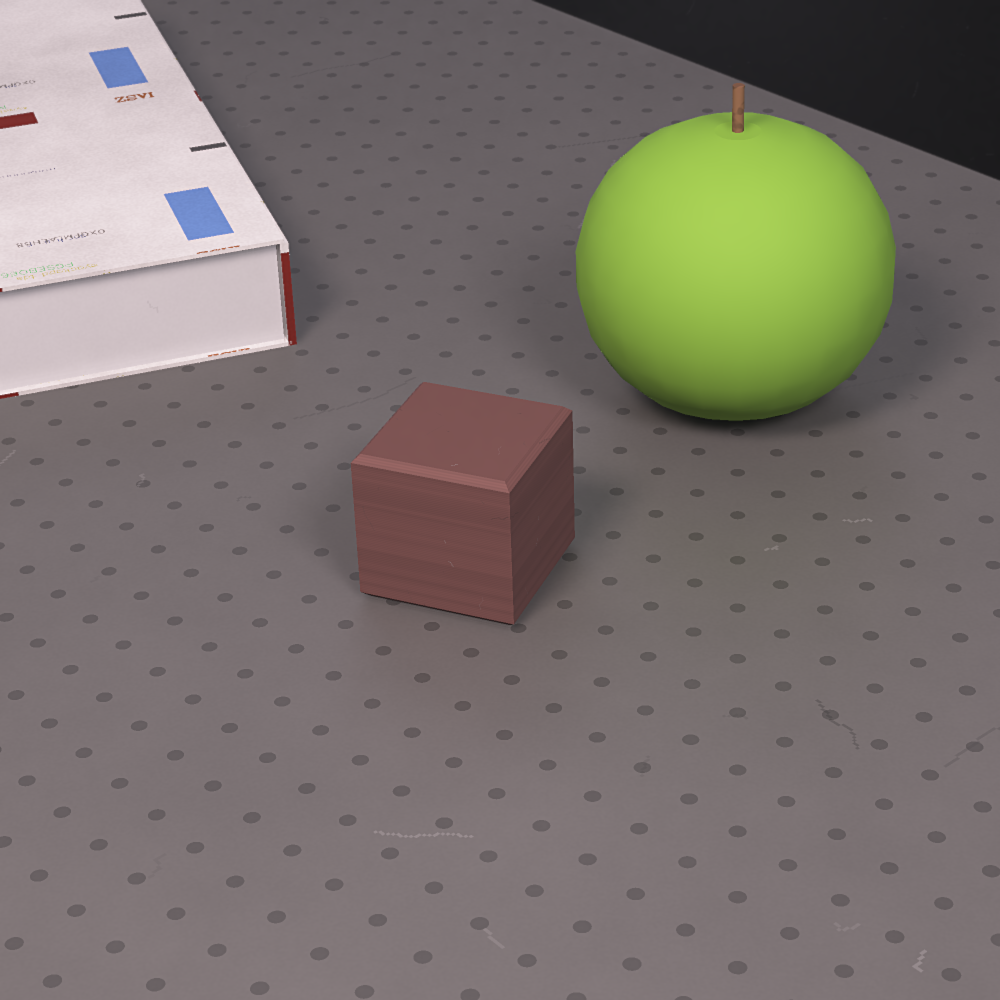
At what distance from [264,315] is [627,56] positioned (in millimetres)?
196

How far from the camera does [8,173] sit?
0.594m

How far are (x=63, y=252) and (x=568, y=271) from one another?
12.5 centimetres

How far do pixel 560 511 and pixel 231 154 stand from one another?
0.164m

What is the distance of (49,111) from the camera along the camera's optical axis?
626 mm

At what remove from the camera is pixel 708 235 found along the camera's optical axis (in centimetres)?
49.7

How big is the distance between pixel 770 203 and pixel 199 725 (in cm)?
15.8

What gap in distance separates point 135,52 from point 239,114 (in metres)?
0.042

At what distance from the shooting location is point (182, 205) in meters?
0.575

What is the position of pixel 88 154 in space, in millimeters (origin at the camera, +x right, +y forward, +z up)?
(-101, 602, 85)

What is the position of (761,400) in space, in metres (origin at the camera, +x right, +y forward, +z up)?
(0.055, 0.514, 0.021)

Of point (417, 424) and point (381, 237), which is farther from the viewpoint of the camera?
point (381, 237)

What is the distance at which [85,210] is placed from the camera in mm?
575

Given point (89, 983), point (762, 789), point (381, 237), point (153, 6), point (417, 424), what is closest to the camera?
point (89, 983)

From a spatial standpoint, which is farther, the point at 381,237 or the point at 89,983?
the point at 381,237

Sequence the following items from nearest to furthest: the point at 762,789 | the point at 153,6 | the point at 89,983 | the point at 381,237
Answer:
the point at 89,983, the point at 762,789, the point at 381,237, the point at 153,6

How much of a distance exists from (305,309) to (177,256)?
0.045 m

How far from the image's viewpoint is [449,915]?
403mm

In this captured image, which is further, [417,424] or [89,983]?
[417,424]

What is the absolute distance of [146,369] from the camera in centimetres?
56.4

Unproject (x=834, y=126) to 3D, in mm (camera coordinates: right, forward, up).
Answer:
(92, 671, 103)

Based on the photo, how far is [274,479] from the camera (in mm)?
522

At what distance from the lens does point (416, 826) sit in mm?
422
